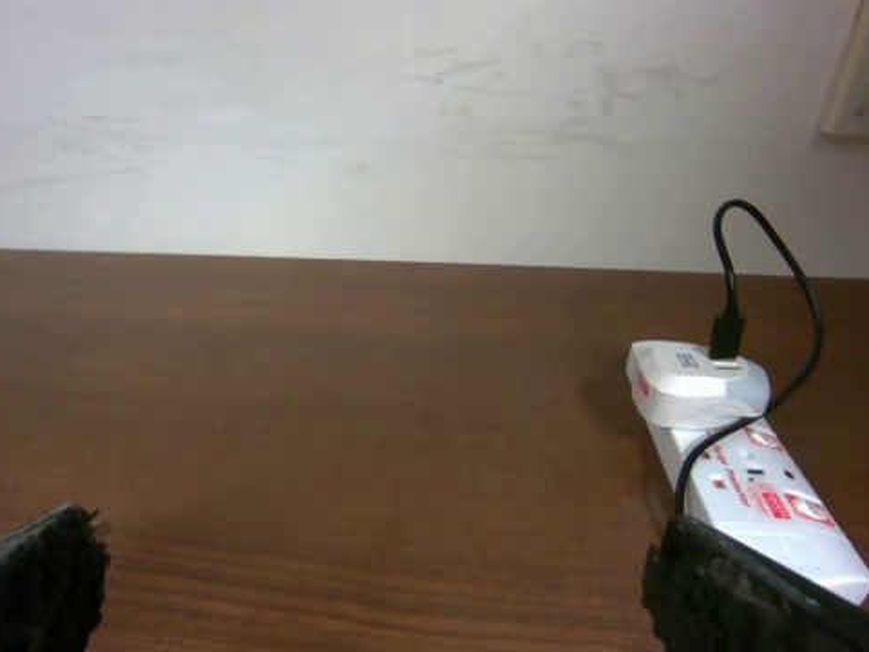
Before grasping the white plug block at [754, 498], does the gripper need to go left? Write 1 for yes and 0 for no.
0
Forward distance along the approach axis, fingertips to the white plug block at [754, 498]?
16.1cm more.
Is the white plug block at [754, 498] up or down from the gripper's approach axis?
The gripper should go down.
